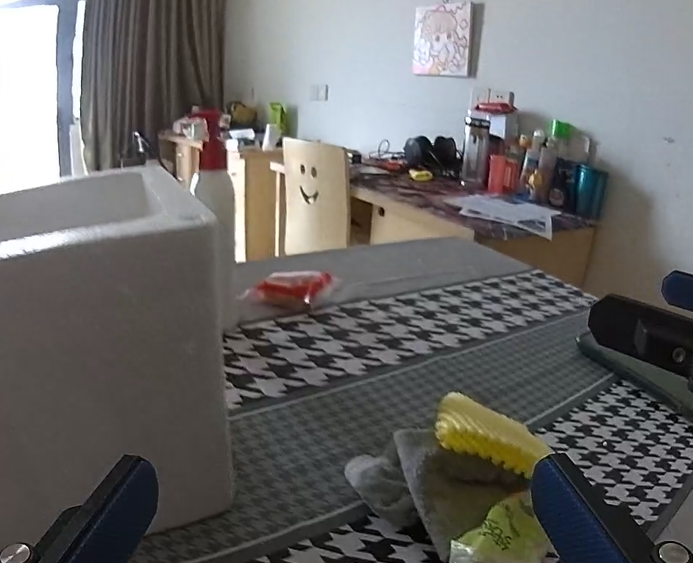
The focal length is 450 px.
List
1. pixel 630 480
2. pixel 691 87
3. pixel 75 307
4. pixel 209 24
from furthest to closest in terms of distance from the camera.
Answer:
pixel 209 24 → pixel 691 87 → pixel 630 480 → pixel 75 307

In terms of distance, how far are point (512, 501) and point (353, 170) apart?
124.7 centimetres

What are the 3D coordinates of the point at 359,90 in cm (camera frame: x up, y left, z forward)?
(90.5, -6.1, 200.7)

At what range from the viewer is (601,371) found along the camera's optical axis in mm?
388

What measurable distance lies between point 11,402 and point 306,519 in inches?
6.42

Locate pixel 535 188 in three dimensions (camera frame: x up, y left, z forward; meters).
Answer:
(0.273, -0.532, 1.192)

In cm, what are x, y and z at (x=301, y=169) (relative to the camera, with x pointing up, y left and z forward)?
(33.8, 13.5, 133.6)

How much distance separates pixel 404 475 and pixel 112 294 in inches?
6.97

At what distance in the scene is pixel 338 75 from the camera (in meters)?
2.123

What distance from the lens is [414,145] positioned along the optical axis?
4.726 ft

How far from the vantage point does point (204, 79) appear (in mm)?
3416

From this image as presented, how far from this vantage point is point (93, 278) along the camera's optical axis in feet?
0.470

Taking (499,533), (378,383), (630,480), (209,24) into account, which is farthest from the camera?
(209,24)

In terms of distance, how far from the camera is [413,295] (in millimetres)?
519

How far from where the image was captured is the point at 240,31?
10.047 ft

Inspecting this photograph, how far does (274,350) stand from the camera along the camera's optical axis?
15.29 inches

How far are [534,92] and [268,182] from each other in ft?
3.734

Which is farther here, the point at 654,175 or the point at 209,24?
the point at 209,24

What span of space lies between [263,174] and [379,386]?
1681 mm

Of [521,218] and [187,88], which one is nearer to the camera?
[521,218]

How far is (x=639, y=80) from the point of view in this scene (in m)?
0.969

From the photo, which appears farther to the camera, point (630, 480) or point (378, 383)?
point (378, 383)

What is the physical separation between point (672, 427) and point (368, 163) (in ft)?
4.434
